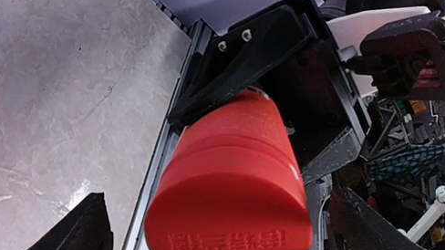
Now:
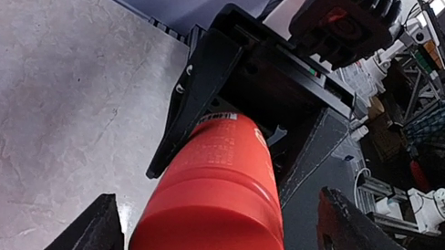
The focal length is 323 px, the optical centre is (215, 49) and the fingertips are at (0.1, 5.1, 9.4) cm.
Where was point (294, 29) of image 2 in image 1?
[365, 46]
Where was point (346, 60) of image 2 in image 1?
[395, 95]
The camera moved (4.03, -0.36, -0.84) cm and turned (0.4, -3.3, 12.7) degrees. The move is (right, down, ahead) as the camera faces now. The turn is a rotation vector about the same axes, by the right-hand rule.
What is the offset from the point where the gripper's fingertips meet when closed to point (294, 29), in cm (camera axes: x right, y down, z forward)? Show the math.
Same point in image 1: (365, 46)
Lens distortion: too large to triangulate
Estimated depth ≈ 14.6 cm
Right of the camera = (x − centre x) × depth ÷ focal length = (294 − 215) × 14.6 ÷ 323 = 3.6 cm
Down from the camera = (y − centre y) × depth ÷ focal length = (29 − 49) × 14.6 ÷ 323 = -0.9 cm
Offset = (right, down, depth) − fingertips = (3.6, -0.9, 14.6) − (0.1, 5.1, 9.4) = (3.5, -6.0, 5.2) cm
Would closing now pinch that exact spot? no
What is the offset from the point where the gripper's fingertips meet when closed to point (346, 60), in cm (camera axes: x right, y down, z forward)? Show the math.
Same point in image 1: (395, 95)
Lens distortion: too large to triangulate
Estimated depth ≈ 13.8 cm
Right of the camera ≈ 6.0 cm
Down from the camera ≈ 0.5 cm
Offset = (right, down, depth) − fingertips = (6.0, 0.5, 13.8) − (0.1, 5.1, 9.4) = (5.9, -4.6, 4.4) cm
Would closing now pinch that exact spot? no
